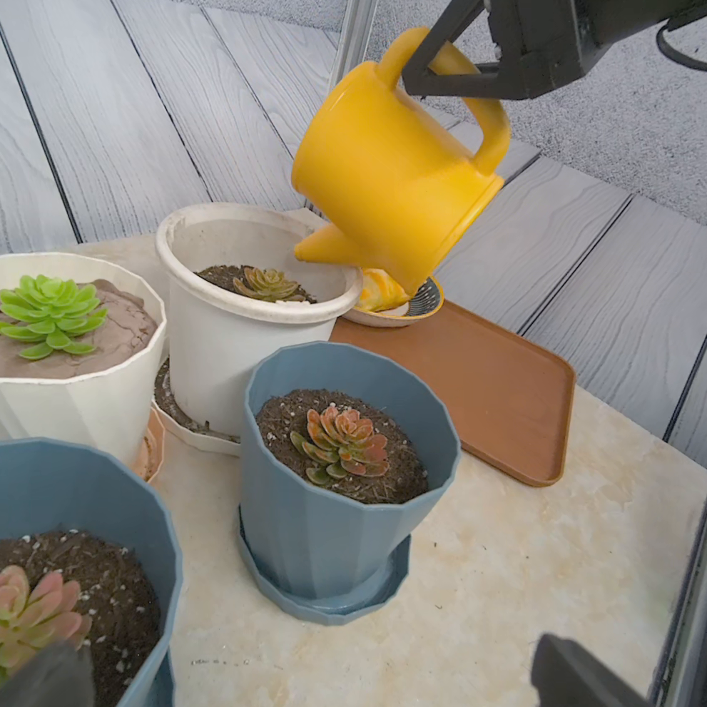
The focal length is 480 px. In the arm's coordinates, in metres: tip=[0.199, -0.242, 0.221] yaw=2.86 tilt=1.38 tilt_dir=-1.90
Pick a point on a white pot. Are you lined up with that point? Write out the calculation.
White pot: at (232, 343)
Where the gripper would land if lowered straight down: below the image
Gap right in the image ≈ -0.022 m
Gap up in the image ≈ 0.251 m
Image right, in the arm's axes = (cos(yaw), sin(yaw)) = (cos(2.86), sin(2.86)) = (-0.961, 0.278)
Image up, in the arm's axes = (-sin(yaw), cos(yaw)) = (-0.278, -0.961)
Move = gap right × image right + gap up × image up = -0.022 × (-0.961, 0.278) + 0.251 × (-0.278, -0.961) = (-0.049, -0.247) m
Goal = tip + move = (0.199, -0.242) + (-0.049, -0.247) = (0.150, -0.489) m
Length of the move = √((-0.049)² + (-0.247)²) = 0.252 m
Lined up (within 0.02 m)? 0.252 ≥ 0.02, so no
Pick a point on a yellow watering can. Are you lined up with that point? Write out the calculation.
Yellow watering can: at (397, 181)
Where the gripper would land if lowered straight down: below the image
Gap right in the image ≈ 0.061 m
Gap up in the image ≈ 0.270 m
Image right, in the arm's axes = (cos(yaw), sin(yaw)) = (cos(2.86), sin(2.86)) = (-0.961, 0.278)
Image up, in the arm's axes = (-sin(yaw), cos(yaw)) = (-0.278, -0.961)
Move = gap right × image right + gap up × image up = 0.061 × (-0.961, 0.278) + 0.270 × (-0.278, -0.961) = (-0.134, -0.243) m
Goal = tip + move = (0.199, -0.242) + (-0.134, -0.243) = (0.065, -0.485) m
Length of the move = √((-0.134)² + (-0.243)²) = 0.277 m
Lined up (within 0.02 m)? 0.277 ≥ 0.02, so no
